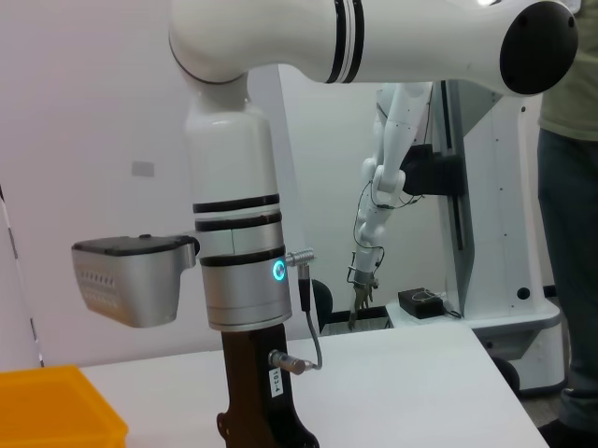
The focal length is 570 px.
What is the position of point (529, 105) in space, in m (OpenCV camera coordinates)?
(0.803, -0.410, 1.948)

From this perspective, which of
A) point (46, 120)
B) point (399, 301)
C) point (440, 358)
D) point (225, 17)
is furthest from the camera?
point (399, 301)

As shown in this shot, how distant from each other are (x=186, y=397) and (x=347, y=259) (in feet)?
6.609

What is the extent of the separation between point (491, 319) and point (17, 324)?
1.651 meters

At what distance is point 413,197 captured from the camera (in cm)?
213.6

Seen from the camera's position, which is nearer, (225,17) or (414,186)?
(225,17)

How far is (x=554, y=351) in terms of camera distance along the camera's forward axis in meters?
2.003

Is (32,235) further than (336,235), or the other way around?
(336,235)

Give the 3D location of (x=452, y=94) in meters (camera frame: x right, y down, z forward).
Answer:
(0.534, -0.440, 1.908)

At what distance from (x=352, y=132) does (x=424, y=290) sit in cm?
76.2

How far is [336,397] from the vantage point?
602 millimetres

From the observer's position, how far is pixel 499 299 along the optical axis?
2.017m

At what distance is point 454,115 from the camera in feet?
6.317

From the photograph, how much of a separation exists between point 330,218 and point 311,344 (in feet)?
6.063

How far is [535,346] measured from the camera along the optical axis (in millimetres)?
2006

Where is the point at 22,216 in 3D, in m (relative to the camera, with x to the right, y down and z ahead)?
(-0.370, -0.014, 0.788)

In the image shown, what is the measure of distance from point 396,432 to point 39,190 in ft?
1.846

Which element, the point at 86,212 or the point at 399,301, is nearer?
the point at 86,212

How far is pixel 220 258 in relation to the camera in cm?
39.6

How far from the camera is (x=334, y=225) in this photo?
258.9 cm

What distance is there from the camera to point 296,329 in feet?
2.640

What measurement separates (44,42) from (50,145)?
13.2cm

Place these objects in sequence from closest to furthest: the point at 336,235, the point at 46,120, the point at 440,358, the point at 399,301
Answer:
the point at 440,358, the point at 46,120, the point at 399,301, the point at 336,235
